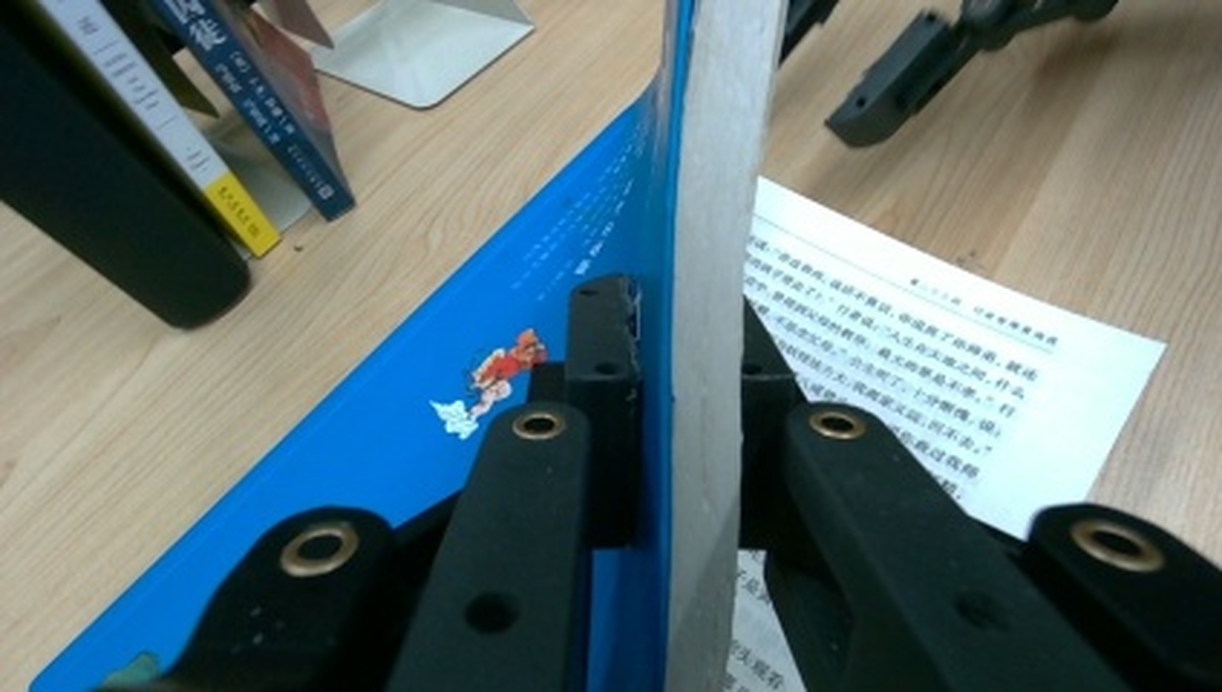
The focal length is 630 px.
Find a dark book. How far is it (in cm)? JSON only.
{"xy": [90, 185], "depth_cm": 21.1}
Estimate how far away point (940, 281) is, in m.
0.202
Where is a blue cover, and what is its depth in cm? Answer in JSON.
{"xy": [376, 454], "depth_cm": 20.2}
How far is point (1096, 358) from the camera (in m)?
0.179
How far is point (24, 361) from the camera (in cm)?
26.9
